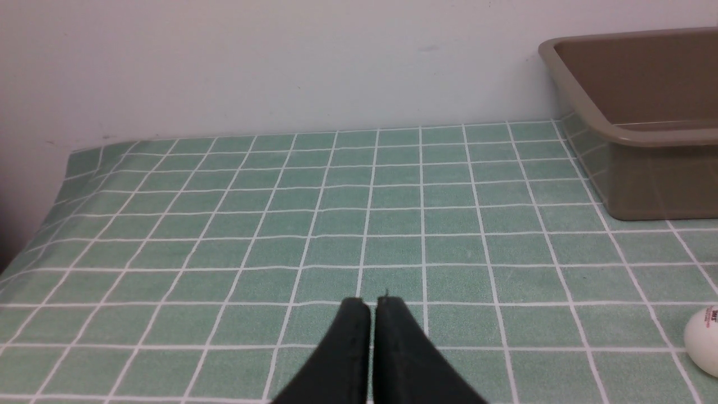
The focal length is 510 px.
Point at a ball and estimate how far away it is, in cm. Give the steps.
Location: (702, 327)
Opposite edges: (700, 310), (700, 368)
Apparent size = 368 - 310 = 58 px
Physical size: about 3.1 cm
Distance from the camera = focal length * physical size / apparent size = 510 * 3.1 / 58 = 27.3 cm
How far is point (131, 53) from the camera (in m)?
0.55
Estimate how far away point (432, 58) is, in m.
0.53
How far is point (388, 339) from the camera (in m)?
0.09
